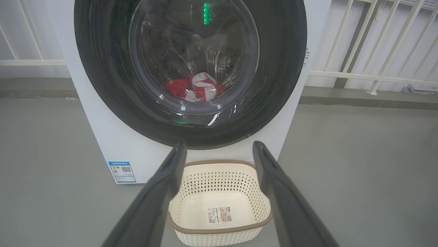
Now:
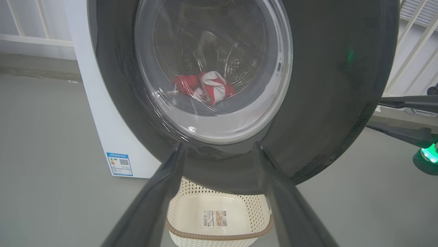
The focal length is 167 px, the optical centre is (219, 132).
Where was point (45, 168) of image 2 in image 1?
[51, 183]
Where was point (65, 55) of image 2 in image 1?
[60, 73]
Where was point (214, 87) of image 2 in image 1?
[205, 87]
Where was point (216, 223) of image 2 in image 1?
[221, 219]
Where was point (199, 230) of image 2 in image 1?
[204, 226]
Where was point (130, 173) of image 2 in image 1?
[134, 180]
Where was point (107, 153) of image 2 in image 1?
[109, 162]
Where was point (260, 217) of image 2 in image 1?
[262, 209]
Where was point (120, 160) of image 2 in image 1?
[122, 168]
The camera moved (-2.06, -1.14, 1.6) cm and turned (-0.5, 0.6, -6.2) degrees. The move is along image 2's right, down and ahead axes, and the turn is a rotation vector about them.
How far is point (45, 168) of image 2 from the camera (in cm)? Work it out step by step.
In image 1: (51, 183)
Lens distortion: too large to triangulate
Depth ≈ 58.9 cm
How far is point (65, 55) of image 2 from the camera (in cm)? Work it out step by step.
In image 1: (60, 73)
Lens distortion: too large to triangulate
Depth ≈ 116.5 cm
